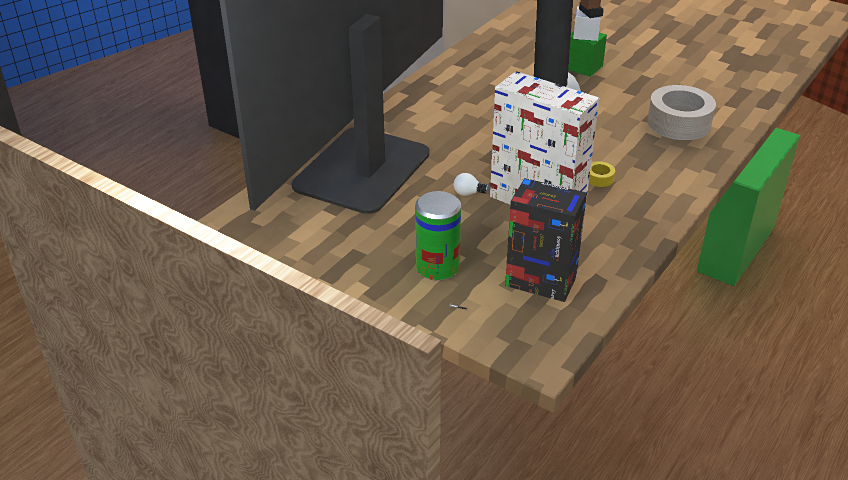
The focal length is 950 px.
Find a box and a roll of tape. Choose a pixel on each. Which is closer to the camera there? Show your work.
Box: pixel (541, 135), depth: about 145.4 cm
Roll of tape: pixel (681, 121), depth: about 169.9 cm
Comparison: 145.4 < 169.9
Closer: box
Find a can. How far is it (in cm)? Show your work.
Location: (437, 235)
Edge pixels: (438, 191), (438, 280)
Apparent size = 280 - 191 = 89 px
True size: about 13.3 cm
Distance = focal length * true size / apparent size = 950 * 13.3 / 89 = 142.0 cm
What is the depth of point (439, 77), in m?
1.907
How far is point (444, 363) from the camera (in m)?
2.523
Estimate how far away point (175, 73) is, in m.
3.771
